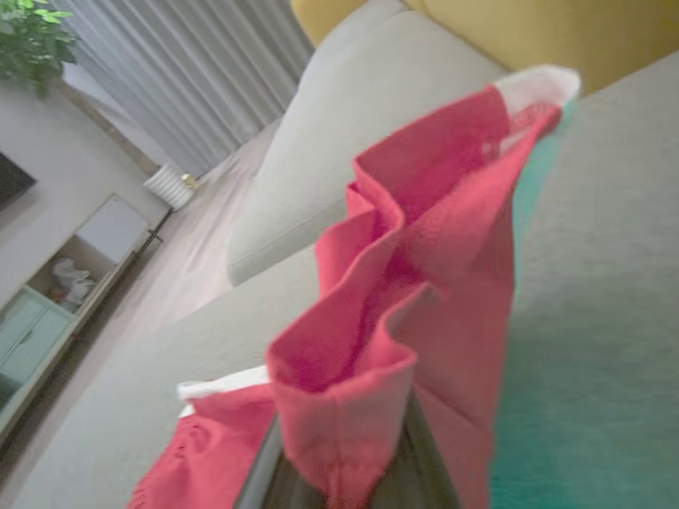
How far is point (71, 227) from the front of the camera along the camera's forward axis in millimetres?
2597

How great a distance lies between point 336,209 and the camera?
52.0 centimetres

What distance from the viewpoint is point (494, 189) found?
9.6 centimetres

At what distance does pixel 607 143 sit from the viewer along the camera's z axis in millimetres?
219

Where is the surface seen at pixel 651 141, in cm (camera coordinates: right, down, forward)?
(18.0, -6.6, 19.7)

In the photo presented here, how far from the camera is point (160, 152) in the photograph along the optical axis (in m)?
3.75

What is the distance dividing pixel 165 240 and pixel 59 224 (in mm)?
709

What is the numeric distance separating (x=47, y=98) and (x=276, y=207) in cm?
349.3

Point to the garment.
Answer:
(402, 268)

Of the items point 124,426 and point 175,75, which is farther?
point 175,75

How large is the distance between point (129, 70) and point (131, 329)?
2.80 meters

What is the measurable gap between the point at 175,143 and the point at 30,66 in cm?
131.4

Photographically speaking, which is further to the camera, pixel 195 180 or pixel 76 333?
pixel 195 180

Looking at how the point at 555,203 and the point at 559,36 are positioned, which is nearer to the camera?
the point at 555,203

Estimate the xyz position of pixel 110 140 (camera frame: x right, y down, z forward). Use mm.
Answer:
(-2095, -1044, 3277)

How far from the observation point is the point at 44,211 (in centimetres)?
248.6

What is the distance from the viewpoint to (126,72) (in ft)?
11.27

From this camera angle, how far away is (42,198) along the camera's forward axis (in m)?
2.52
